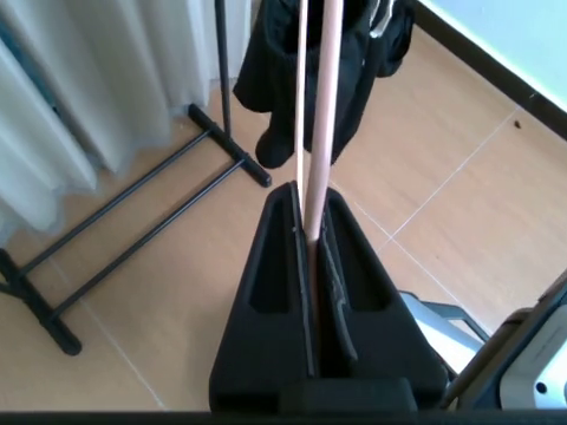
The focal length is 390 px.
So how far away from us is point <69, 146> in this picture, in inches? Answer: 39.4 in
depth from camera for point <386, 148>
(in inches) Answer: 56.2 in
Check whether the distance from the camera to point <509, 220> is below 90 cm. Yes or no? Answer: No
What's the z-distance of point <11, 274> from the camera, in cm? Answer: 109.0 cm
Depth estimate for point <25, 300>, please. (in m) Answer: 1.047 m
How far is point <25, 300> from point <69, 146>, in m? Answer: 0.446 m
